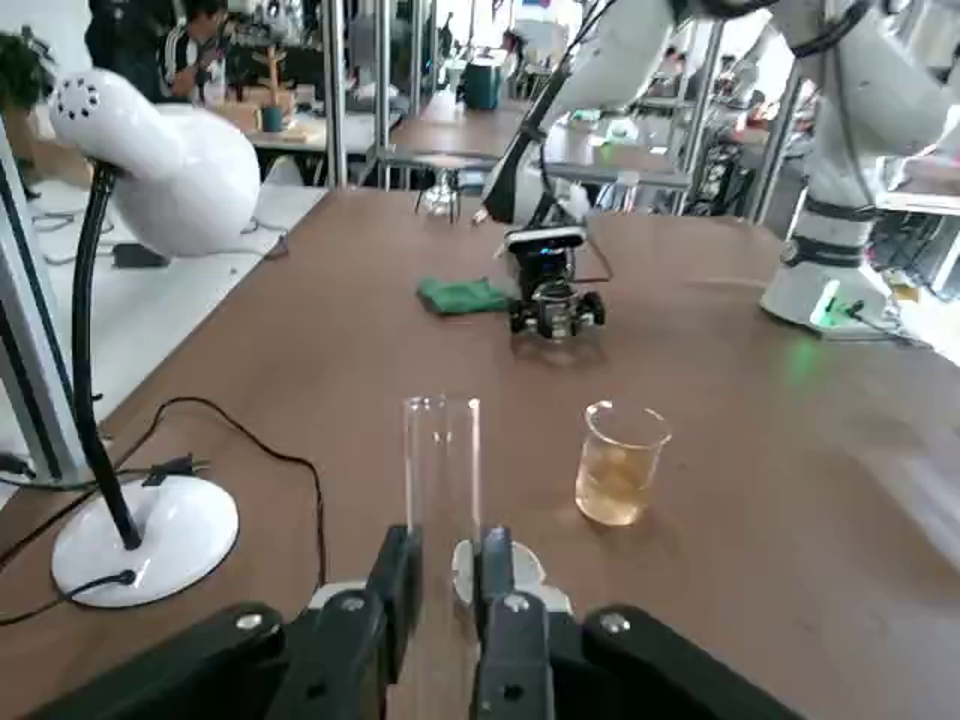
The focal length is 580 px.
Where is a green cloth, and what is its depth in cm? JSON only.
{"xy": [444, 299], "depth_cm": 95.9}
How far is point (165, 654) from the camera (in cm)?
9.4
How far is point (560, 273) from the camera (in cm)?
89.3
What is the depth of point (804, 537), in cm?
55.5
